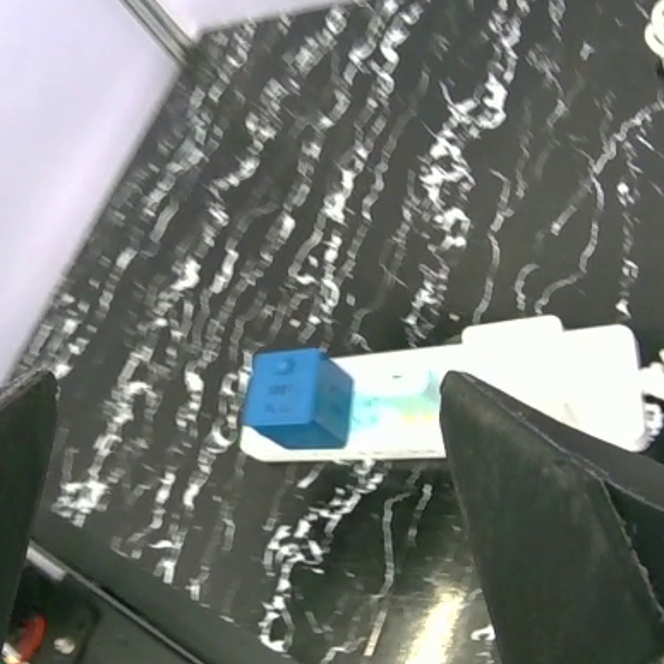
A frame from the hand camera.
Measured from the camera, the blue plug at (299, 404) is 48.3 centimeters away.
The blue plug at (299, 404) measures 8.1 centimeters across.
The estimated distance from the white power strip at (577, 376) to the blue plug at (299, 404) is 18.8 centimeters.
Measured from the camera, the white power strip at (577, 376) is 44.3 centimeters away.
